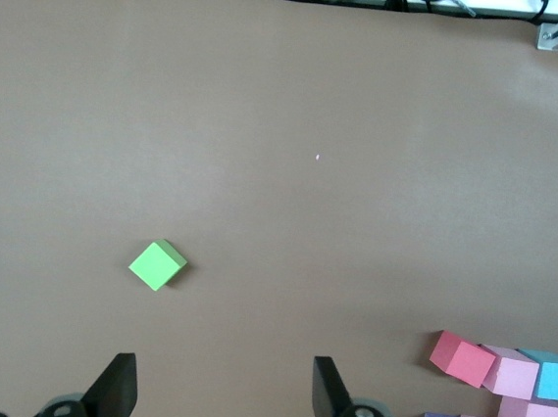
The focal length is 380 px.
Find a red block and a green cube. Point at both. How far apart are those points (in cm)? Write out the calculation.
Red block: pixel (459, 357), depth ≈ 60.5 cm
Green cube: pixel (159, 263), depth ≈ 61.8 cm
Difference in the image plane ≈ 50.6 cm
Depth difference = 61.8 - 60.5 = 1.3 cm
Straight-line distance = √(difference in the image plane² + depth difference²) = √(50.6² + 1.3²) = 50.6 cm
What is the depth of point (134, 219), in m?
0.67
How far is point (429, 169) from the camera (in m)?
0.65
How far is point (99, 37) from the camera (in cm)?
65.6
